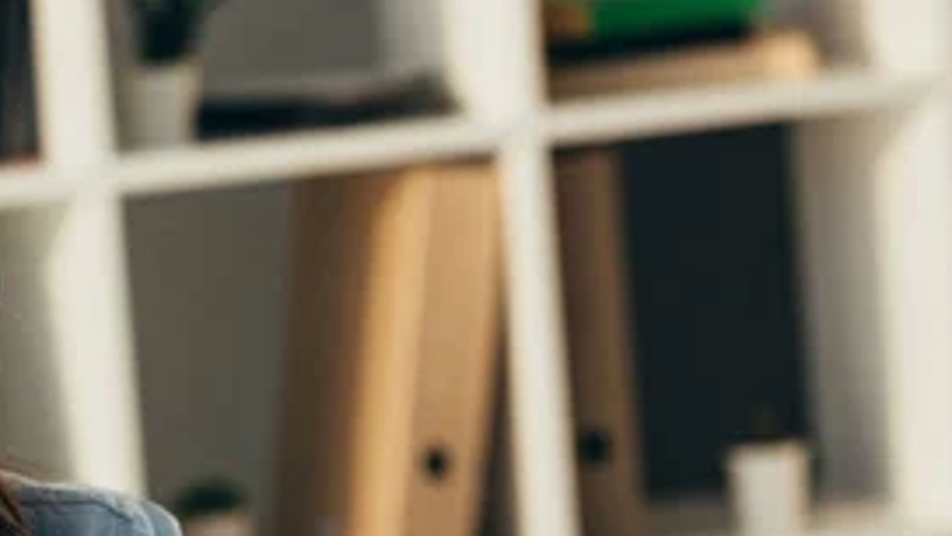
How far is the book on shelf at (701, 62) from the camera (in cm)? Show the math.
Opposite edges: (549, 74), (820, 50)
Actual size ≈ 28.1 cm
Size in the image = √((820 - 549)² + (74 - 50)²) = 272 px
Focal length ≈ 3210 px
Distance = focal length · actual size / size in the image = 3210 · 28.1 / 272 = 331.6 cm
